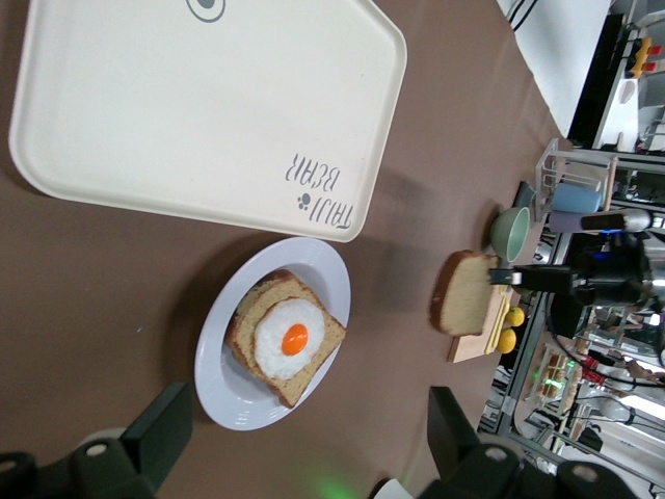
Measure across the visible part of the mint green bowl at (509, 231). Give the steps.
True size ≈ 11.7 cm
Opposite edges: (500, 256), (517, 207)
Size in the image = sqrt((517 - 500)^2 + (256 - 207)^2) = 52 px
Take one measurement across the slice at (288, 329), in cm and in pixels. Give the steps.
True size ≈ 10.7 cm
Opposite edges: (249, 371), (318, 299)
Size in the image = sqrt((318 - 249)^2 + (371 - 299)^2) = 100 px
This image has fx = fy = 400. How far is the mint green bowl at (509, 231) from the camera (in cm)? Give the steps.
Depth = focal length * true size / size in the image = 400 * 11.7 / 52 = 90.0 cm
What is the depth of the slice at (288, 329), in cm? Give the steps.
Depth = focal length * true size / size in the image = 400 * 10.7 / 100 = 42.8 cm
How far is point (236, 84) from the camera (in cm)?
34.7
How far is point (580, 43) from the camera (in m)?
1.114
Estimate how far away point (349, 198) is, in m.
0.508
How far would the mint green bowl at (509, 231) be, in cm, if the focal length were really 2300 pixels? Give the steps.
Depth = focal length * true size / size in the image = 2300 * 11.7 / 52 = 517.5 cm
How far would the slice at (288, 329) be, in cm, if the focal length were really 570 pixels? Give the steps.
Depth = focal length * true size / size in the image = 570 * 10.7 / 100 = 61.0 cm
